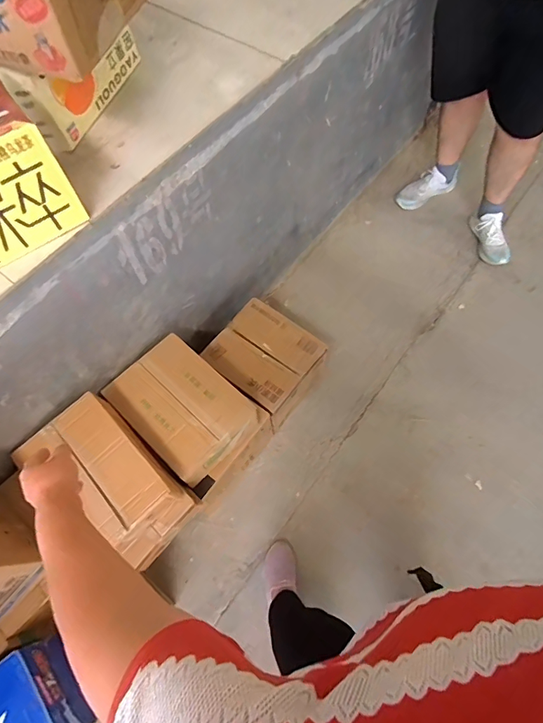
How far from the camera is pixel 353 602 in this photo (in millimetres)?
1249

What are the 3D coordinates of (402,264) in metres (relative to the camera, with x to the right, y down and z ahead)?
(0.539, -0.400, 1.747)

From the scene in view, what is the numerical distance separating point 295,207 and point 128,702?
4.695 feet

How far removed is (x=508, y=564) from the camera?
1266 mm

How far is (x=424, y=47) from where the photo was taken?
1.460m

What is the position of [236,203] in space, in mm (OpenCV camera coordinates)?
(-100, -445, 1192)

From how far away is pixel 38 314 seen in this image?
834mm

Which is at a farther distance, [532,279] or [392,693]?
[532,279]

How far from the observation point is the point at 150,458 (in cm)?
100.3

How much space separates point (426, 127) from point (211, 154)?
1561mm

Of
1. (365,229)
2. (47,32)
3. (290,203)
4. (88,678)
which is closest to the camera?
(88,678)

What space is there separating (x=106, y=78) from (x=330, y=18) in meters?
0.637

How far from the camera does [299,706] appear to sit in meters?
0.237

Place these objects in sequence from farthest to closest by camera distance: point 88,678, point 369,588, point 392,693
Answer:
point 369,588
point 88,678
point 392,693

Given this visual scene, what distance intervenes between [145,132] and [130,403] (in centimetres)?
65.5

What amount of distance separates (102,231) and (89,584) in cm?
68.5

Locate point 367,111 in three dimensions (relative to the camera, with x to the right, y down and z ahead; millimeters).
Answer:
(345, -905, 1530)

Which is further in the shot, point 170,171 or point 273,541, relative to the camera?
point 273,541

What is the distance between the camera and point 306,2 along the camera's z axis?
3.723 ft

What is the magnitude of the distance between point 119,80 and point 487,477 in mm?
1544

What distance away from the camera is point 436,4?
1.310 meters

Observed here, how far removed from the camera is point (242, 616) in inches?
48.25

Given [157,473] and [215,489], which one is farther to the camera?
[215,489]
